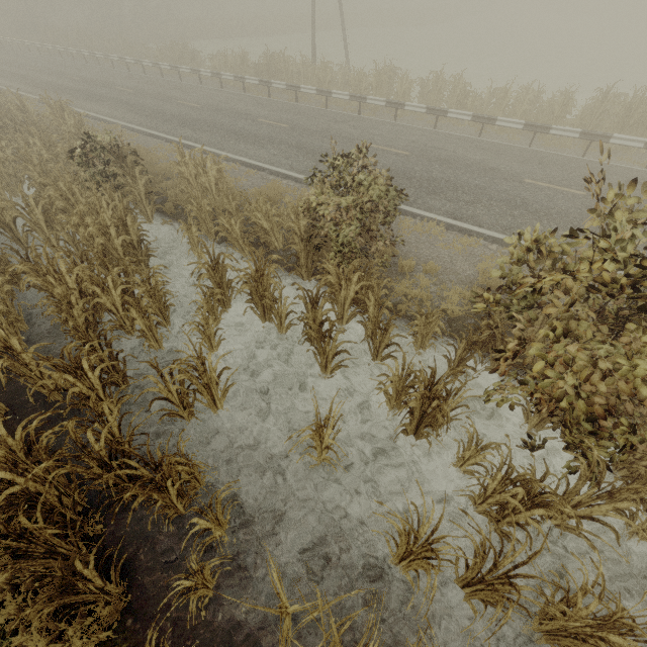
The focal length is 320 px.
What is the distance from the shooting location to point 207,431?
5.43 metres

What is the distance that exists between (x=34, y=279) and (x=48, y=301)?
1.55 feet

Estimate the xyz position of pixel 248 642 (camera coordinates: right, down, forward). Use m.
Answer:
(-0.85, 3.62, 3.67)

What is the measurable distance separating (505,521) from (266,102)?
2036 centimetres

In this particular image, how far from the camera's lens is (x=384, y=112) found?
16.8m

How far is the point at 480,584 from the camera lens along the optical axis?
350 centimetres

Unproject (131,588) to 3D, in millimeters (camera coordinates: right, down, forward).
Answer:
(-2347, 3251, 3963)

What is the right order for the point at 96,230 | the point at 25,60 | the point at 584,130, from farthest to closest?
the point at 25,60, the point at 584,130, the point at 96,230

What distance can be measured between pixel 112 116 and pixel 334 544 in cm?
2049

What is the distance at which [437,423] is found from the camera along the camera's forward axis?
5.25 m

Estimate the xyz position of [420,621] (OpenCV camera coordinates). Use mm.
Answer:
(1145, 3530, 3836)

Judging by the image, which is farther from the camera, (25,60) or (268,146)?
(25,60)

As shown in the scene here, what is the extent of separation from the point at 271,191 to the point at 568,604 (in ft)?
32.3

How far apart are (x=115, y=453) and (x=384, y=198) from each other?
6323 millimetres

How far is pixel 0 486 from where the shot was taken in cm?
394

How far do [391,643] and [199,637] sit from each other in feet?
7.19

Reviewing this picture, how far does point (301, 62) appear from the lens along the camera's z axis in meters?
18.8

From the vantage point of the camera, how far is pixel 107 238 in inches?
278

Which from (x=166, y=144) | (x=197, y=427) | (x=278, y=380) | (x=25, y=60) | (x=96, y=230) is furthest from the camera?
(x=25, y=60)

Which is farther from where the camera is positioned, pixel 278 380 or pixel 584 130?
pixel 584 130

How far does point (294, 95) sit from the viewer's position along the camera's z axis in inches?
747
